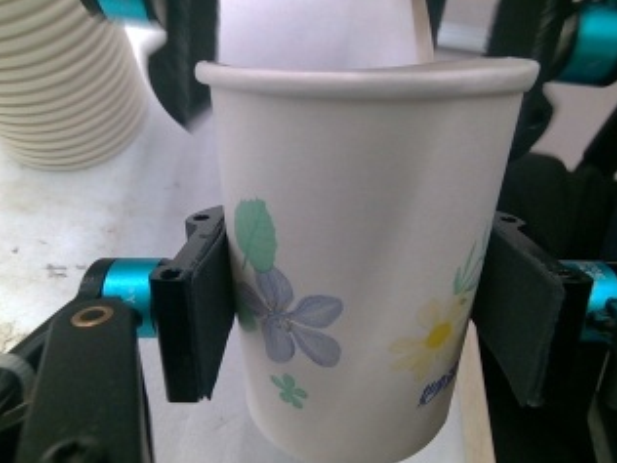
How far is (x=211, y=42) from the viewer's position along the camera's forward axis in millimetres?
81

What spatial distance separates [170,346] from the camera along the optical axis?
0.071 metres

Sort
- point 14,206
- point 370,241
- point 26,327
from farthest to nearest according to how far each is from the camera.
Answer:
point 14,206 > point 26,327 > point 370,241

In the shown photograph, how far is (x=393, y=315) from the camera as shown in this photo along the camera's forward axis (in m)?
0.067

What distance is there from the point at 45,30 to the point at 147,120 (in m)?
0.072

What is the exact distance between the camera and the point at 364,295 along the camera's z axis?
66 millimetres

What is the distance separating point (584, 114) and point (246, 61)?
3.074 ft

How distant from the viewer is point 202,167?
20.3cm

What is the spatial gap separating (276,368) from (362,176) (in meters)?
0.042

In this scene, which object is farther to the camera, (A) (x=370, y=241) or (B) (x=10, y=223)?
(B) (x=10, y=223)

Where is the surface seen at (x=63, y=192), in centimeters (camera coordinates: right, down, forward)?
(-11.1, -1.8, 19.3)

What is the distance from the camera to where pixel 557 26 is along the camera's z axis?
79 millimetres

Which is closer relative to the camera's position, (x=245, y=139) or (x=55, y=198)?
(x=245, y=139)

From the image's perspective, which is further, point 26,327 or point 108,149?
point 108,149

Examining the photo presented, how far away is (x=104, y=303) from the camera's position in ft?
0.222

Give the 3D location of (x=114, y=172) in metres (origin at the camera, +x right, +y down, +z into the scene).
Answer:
(-0.091, -0.027, 0.199)

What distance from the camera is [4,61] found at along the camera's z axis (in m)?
0.144

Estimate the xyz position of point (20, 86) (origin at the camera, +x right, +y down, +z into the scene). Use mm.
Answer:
(-105, -53, 154)

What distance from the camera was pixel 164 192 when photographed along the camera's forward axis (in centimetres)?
19.6

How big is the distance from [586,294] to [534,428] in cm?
18.2

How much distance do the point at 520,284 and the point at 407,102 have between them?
0.129ft

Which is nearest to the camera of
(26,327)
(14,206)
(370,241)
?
(370,241)

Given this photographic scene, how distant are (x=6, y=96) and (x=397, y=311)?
6.54 inches
